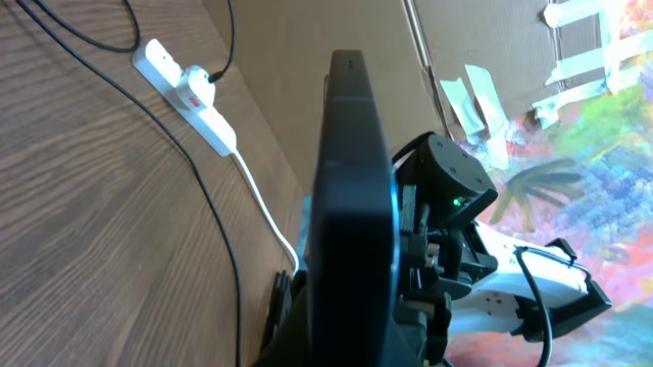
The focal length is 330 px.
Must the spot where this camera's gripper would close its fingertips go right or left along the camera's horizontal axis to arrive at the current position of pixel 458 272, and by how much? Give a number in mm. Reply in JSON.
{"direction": "right", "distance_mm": 112}

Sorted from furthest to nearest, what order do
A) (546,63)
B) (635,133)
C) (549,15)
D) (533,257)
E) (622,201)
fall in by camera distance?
1. (622,201)
2. (635,133)
3. (546,63)
4. (549,15)
5. (533,257)

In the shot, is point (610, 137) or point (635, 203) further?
point (635, 203)

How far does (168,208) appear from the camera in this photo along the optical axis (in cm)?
40.3

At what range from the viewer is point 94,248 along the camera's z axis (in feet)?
0.958

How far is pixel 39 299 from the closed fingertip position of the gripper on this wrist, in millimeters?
256

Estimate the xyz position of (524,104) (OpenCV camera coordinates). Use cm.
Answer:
(53.2, -21.4, 88.5)

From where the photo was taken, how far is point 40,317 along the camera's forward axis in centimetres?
23.3

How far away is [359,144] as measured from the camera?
6.5 cm

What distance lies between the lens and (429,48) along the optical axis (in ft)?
2.680

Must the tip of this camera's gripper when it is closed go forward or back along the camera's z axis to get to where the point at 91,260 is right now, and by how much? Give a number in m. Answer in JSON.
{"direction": "forward", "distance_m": 0.189}

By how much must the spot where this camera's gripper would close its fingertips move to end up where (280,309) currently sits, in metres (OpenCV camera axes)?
(-0.076, 0.170, 0.443)

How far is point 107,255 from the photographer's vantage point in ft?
0.989

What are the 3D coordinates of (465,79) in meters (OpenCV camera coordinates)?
(0.357, -0.271, 0.852)

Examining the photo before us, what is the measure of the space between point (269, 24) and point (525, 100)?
27.26 inches

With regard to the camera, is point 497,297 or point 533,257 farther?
point 497,297

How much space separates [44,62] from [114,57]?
106mm

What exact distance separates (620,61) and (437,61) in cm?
47.0

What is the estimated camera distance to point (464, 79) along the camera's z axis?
852mm

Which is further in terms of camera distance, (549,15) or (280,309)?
(549,15)

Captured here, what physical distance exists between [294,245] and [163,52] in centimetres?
46.6

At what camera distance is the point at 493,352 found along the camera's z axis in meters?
1.419

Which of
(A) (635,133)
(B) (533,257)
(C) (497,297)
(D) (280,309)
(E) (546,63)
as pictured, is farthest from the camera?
(A) (635,133)

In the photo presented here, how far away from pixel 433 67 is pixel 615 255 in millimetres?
964

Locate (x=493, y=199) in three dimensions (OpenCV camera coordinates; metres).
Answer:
(0.124, 0.011, 0.247)

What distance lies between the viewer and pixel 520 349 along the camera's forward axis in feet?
4.610

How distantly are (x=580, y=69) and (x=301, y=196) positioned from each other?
80.4 centimetres
